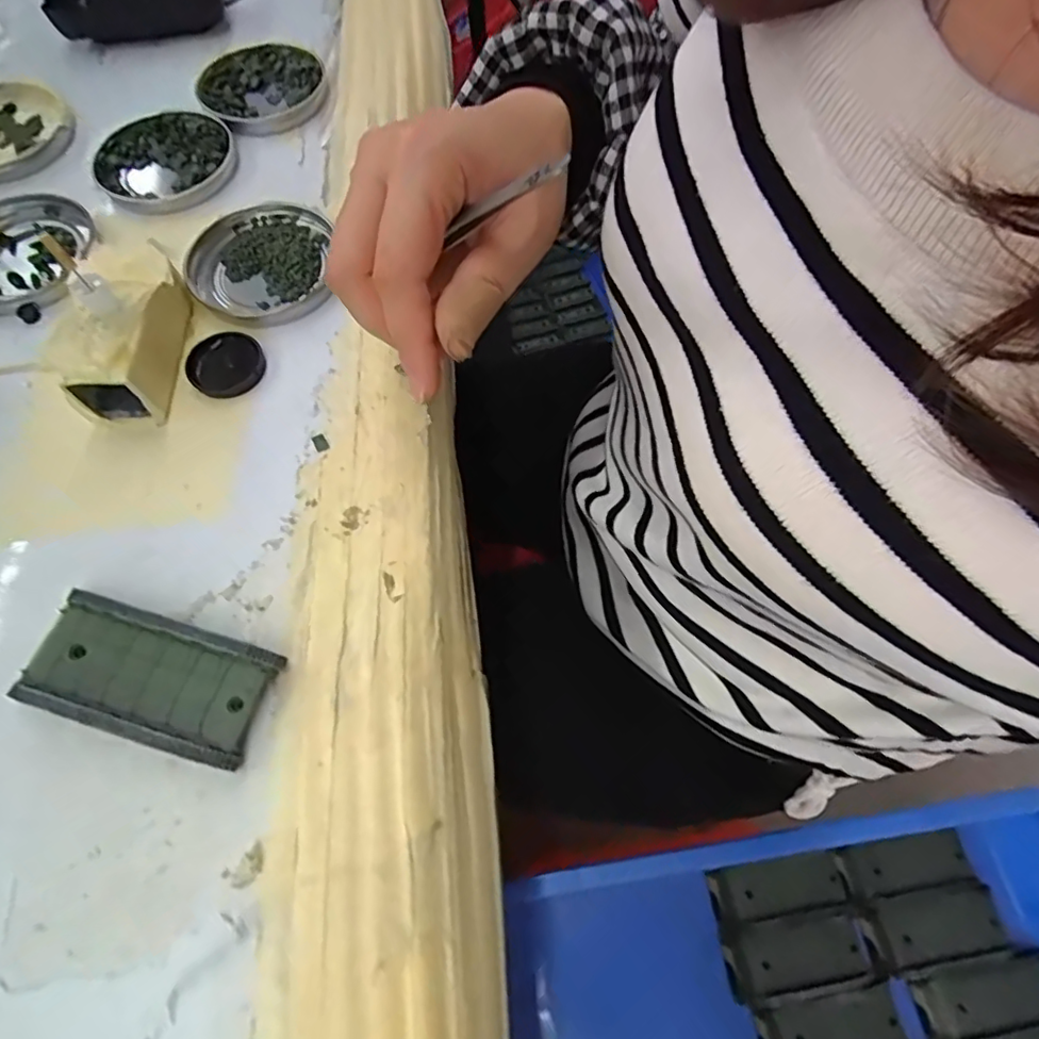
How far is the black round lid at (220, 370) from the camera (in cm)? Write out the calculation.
Edge pixels: (184, 365), (266, 365)
Physical size ≈ 4.0 cm
Size in the image = 266 − 184 = 82 px
Focal length ≈ 600 px
Distance = focal length × physical size / size in the image = 600 × 4.0 / 82 = 29.3 cm
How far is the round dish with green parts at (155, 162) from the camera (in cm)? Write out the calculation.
Edge pixels: (91, 162), (238, 162)
Physical size ≈ 8.5 cm
Size in the image = 238 − 91 = 147 px
Distance = focal length × physical size / size in the image = 600 × 8.5 / 147 = 34.7 cm
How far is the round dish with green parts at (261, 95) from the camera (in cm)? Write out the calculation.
Edge pixels: (195, 89), (327, 89)
Physical size ≈ 8.3 cm
Size in the image = 327 − 195 = 132 px
Distance = focal length × physical size / size in the image = 600 × 8.3 / 132 = 37.7 cm
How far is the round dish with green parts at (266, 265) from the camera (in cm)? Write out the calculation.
Edge pixels: (183, 264), (324, 264)
Physical size ≈ 7.5 cm
Size in the image = 324 − 183 = 141 px
Distance = focal length × physical size / size in the image = 600 × 7.5 / 141 = 31.9 cm
